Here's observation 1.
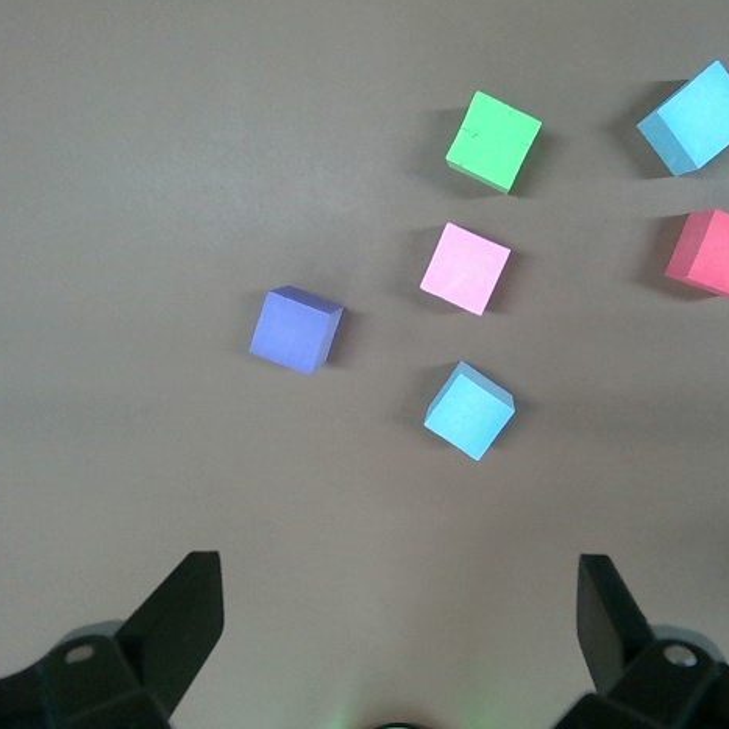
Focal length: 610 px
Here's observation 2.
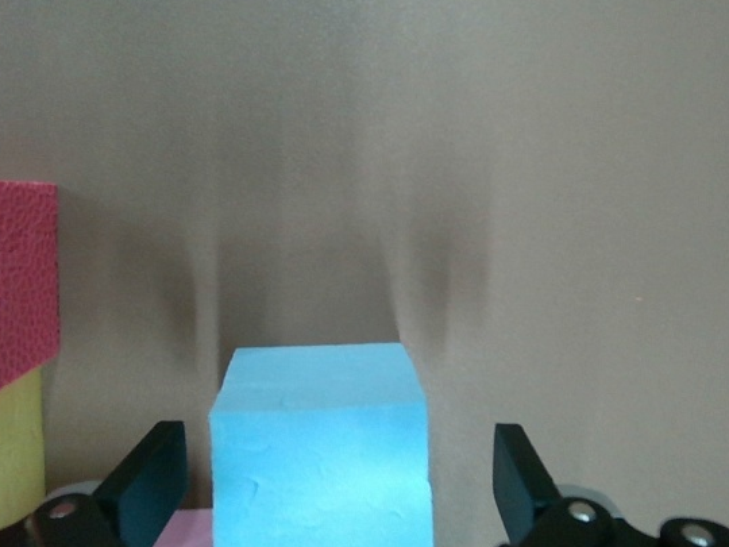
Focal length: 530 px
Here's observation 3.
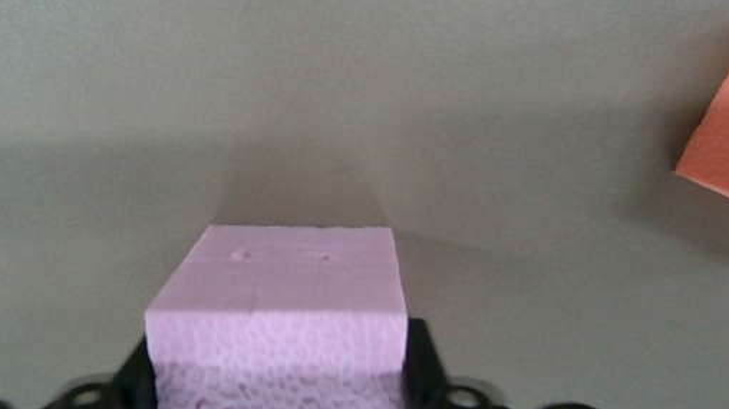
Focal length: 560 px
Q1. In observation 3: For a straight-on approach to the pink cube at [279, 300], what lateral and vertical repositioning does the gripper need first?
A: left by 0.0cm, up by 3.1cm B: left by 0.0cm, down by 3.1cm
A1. A

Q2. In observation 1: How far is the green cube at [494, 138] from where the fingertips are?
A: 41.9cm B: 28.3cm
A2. A

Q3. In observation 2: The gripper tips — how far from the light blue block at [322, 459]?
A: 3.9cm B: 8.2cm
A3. A

